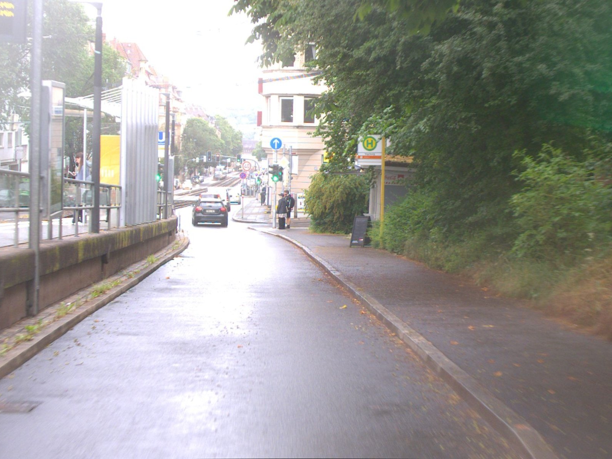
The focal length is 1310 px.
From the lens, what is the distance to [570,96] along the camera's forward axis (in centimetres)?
1995

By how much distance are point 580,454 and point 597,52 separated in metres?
14.6

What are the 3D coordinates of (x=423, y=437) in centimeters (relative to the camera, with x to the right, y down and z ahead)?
(77, 136, 864)

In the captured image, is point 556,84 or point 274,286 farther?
point 274,286

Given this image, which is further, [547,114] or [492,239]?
[492,239]

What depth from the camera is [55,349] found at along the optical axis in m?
13.3

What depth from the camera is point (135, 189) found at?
28.0m

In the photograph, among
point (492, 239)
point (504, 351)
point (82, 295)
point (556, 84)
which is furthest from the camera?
point (492, 239)

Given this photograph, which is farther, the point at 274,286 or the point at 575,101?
the point at 274,286

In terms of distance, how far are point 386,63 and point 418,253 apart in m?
11.7

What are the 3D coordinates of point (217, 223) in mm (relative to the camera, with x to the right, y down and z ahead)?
(-4558, -325, 67610)

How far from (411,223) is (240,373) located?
24.0m

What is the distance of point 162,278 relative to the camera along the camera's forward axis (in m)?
25.6

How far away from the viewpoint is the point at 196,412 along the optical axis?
372 inches

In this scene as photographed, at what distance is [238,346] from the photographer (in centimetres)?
1388

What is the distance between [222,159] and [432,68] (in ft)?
181

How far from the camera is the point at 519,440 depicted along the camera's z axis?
8.18 m

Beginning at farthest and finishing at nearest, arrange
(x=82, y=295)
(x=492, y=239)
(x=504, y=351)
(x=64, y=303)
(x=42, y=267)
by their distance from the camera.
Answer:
1. (x=492, y=239)
2. (x=82, y=295)
3. (x=64, y=303)
4. (x=42, y=267)
5. (x=504, y=351)

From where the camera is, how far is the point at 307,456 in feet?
26.0

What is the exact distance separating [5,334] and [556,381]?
5906 millimetres

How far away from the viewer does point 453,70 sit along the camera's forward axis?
66.2 ft

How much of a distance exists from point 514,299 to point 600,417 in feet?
34.6

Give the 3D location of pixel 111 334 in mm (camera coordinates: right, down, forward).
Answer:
(-2190, 1175, 14712)
